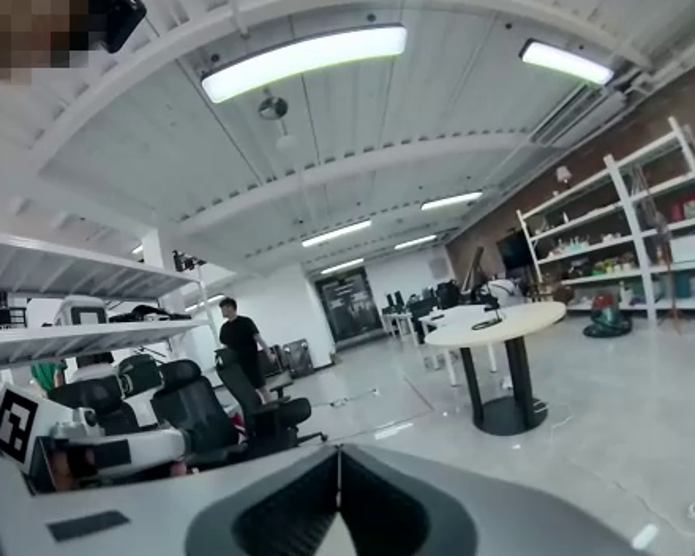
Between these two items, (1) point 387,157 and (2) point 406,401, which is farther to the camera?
(1) point 387,157

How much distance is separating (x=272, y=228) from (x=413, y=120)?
2.64 m

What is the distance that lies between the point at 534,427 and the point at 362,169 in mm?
3013

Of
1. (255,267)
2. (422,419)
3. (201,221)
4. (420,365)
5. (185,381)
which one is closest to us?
(185,381)

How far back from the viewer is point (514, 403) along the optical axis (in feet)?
4.85

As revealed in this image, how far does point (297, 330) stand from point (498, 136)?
5.01 metres

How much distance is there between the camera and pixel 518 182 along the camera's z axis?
4.26 meters

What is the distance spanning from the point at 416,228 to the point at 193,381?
532.7cm

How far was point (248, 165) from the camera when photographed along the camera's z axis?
92.33 inches

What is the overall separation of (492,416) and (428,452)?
0.58 meters

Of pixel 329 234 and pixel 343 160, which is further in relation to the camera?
pixel 329 234

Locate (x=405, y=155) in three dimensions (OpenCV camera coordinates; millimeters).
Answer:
(694, -1510, 2822)

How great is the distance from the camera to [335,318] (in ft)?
18.11

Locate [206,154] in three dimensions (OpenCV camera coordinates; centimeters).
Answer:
(-126.8, -119.0, 195.2)

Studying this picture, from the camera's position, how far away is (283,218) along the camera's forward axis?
3804 mm

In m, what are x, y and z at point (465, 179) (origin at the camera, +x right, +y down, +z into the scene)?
(2.206, -1.937, 4.274)

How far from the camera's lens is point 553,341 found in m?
2.40

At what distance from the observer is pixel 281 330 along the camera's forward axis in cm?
508.3

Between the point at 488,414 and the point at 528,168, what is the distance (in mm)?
4715

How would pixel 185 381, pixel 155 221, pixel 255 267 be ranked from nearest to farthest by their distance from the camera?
pixel 185 381
pixel 155 221
pixel 255 267

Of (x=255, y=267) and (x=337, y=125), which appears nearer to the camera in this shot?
(x=337, y=125)

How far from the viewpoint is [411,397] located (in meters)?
2.34

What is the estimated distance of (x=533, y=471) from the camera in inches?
31.11
